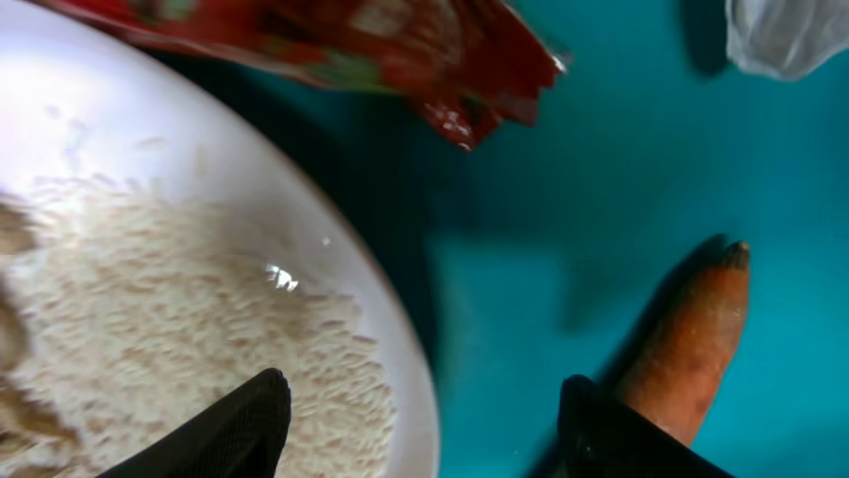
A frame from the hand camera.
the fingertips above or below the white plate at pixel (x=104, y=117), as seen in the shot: below
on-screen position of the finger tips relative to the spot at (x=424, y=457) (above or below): above
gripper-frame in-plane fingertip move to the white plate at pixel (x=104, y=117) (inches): left by 2.6, up by 2.2
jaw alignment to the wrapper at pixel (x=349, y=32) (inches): left by 0.3, up by 2.8
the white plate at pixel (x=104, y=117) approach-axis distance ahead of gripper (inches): 0.7
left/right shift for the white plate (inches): left by 2.6
